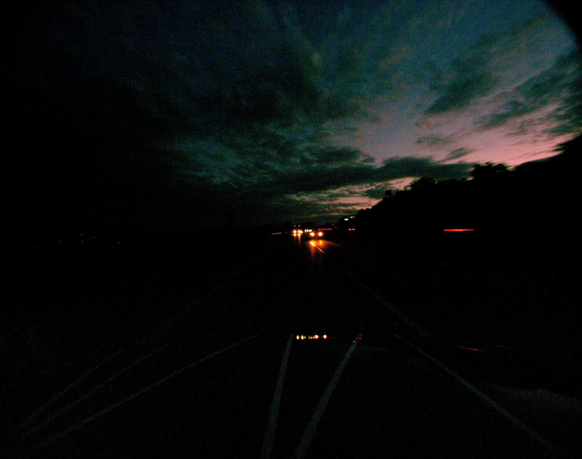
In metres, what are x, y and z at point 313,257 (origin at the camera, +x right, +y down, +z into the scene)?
(1.22, 1.49, 11.90)

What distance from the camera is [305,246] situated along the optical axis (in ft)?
64.6

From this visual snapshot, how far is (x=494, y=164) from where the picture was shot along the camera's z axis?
40.4 meters

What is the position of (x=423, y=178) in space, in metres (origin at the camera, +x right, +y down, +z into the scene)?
(39.84, -16.29, 61.97)

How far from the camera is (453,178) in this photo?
175 ft

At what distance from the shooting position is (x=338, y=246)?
17.7 m

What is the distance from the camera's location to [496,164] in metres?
38.9

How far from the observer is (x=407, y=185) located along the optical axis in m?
64.7

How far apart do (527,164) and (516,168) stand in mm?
1704

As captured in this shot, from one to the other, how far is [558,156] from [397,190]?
5054 centimetres

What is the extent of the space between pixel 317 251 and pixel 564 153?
36.7 meters

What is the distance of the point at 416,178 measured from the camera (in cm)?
6197

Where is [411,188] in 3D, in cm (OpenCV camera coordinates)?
(3591, -1287, 6134)

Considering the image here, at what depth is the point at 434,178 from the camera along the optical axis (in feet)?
195

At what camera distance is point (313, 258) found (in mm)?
11529
